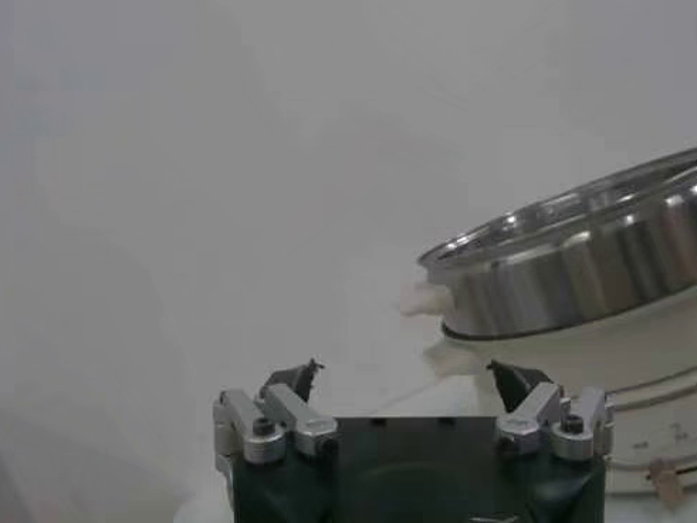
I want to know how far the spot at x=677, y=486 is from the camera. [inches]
approx. 12.3 inches
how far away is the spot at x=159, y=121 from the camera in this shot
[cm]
approx. 67.7 centimetres
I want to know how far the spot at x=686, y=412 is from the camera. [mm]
approx. 303 millimetres
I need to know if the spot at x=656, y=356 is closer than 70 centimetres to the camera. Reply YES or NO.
YES
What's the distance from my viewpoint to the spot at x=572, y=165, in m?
approx. 0.743 metres
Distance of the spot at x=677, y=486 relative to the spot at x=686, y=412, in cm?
approx. 5.6 centimetres
